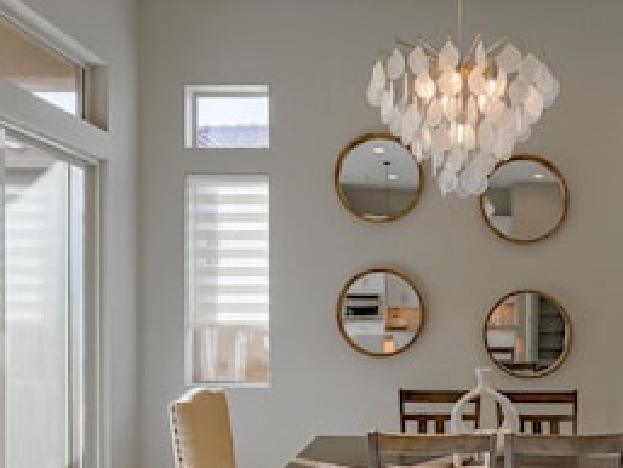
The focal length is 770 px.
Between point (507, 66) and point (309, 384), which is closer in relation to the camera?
point (507, 66)

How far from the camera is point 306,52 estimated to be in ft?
16.5

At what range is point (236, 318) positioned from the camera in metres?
5.02

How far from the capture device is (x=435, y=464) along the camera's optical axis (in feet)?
9.70

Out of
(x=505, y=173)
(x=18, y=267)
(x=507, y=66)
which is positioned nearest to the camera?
(x=507, y=66)

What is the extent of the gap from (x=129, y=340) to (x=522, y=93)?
311cm

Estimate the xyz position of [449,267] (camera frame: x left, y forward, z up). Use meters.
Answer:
(-0.87, 4.74, -0.21)

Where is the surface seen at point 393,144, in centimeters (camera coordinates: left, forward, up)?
(-53, 487, 55)

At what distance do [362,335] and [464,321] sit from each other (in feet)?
2.10

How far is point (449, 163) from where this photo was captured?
290 centimetres

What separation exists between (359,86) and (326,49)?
1.06 ft

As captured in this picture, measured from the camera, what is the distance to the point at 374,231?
4.86 m

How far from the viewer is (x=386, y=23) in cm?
494

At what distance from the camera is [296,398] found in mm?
4860

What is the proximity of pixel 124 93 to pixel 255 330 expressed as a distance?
1634 millimetres

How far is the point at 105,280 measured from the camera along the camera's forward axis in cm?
470

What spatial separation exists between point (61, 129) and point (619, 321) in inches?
130

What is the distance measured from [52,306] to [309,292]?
1441mm

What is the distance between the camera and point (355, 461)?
311cm

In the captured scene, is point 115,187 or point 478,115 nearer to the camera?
point 478,115

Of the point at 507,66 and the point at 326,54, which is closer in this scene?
the point at 507,66

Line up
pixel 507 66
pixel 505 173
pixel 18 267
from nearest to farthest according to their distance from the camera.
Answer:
pixel 507 66 < pixel 18 267 < pixel 505 173

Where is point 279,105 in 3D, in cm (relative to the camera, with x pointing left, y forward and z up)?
(16, 505, 79)
